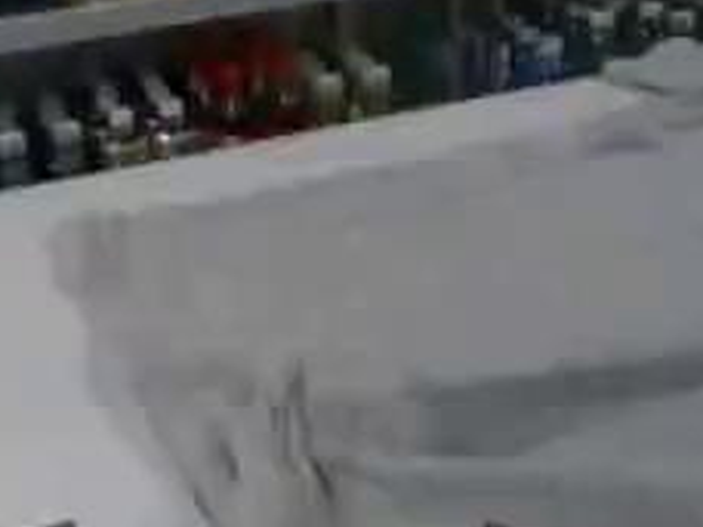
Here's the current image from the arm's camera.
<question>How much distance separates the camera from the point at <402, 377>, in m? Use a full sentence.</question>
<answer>The point at <402, 377> lies at roughly 0.352 m from the camera.</answer>
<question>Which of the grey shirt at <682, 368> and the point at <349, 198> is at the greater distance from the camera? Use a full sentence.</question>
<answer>Of the grey shirt at <682, 368> and the point at <349, 198>, the one sitting further away is the point at <349, 198>.</answer>
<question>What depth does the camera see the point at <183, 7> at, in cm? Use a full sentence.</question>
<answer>The point at <183, 7> appears at a camera distance of 125.9 cm.</answer>
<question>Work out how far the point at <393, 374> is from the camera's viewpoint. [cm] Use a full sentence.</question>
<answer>In this image, the depth of the point at <393, 374> is roughly 35.4 cm.</answer>
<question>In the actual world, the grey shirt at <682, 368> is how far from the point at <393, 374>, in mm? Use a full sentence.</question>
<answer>The grey shirt at <682, 368> and the point at <393, 374> sit about 94 mm from each other.</answer>
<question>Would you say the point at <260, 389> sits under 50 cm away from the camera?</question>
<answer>Yes.</answer>
